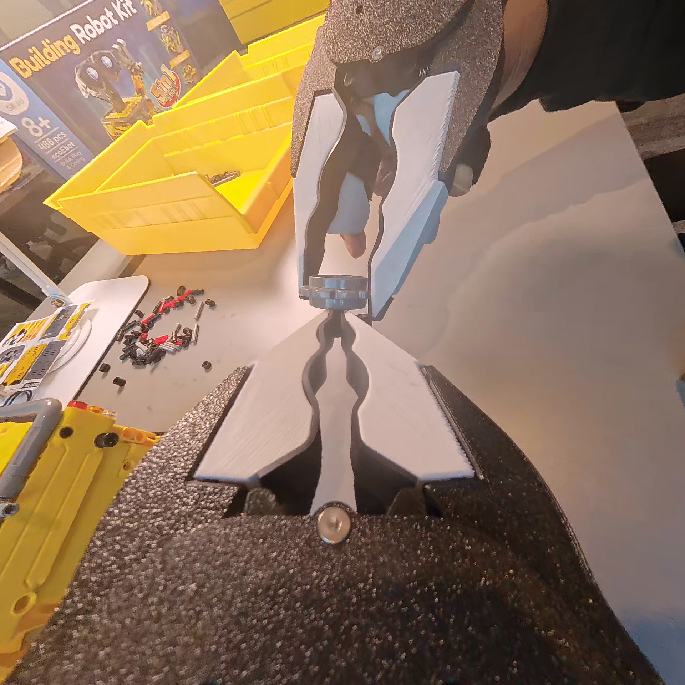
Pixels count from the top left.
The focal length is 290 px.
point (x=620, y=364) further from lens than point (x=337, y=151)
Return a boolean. True
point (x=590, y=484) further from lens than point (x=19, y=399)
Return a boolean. False
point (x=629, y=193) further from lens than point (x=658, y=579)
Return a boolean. True
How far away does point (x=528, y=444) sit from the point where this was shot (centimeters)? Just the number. 16
